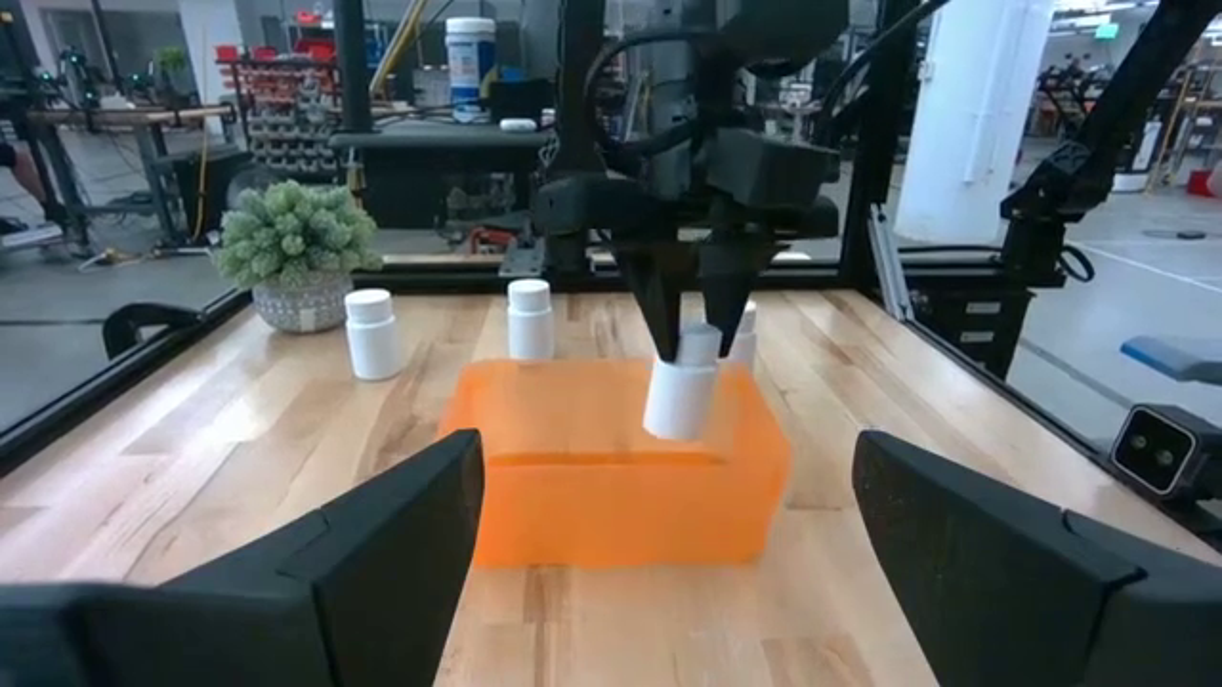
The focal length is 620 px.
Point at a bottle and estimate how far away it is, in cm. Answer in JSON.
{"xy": [375, 350], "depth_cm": 55.1}
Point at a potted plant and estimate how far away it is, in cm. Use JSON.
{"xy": [298, 229], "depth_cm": 60.4}
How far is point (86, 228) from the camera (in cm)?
344.7
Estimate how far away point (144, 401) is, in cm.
51.9
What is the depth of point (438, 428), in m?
0.493
